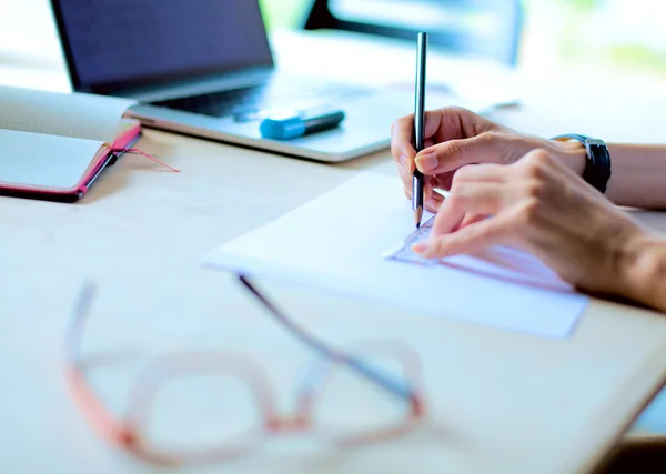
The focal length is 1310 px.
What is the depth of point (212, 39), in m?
1.32
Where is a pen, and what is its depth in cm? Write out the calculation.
Pixel: (419, 128)
Opposite edges: (416, 228), (421, 32)
Size in pixels = √((421 − 416)² + (228 − 32)²) = 196 px
Actual size ≈ 13.9 cm
Distance = focal length × actual size / size in pixels = 1310 × 13.9 / 196 = 92.9 cm
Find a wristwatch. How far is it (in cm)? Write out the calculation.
Pixel: (593, 160)
Opposite edges: (575, 133), (605, 191)
Size in pixels = √((605 − 575)² + (191 − 133)²) = 65 px
Actual size ≈ 4.9 cm
Distance = focal length × actual size / size in pixels = 1310 × 4.9 / 65 = 98.8 cm
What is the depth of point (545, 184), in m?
0.80
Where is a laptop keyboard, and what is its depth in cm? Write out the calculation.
Pixel: (263, 99)
Opposite edges: (152, 103), (370, 90)
Size in pixels = √((370 − 152)² + (103 − 90)²) = 218 px
Actual size ≈ 20.1 cm
Distance = focal length × actual size / size in pixels = 1310 × 20.1 / 218 = 120.8 cm
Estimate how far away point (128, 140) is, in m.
1.05
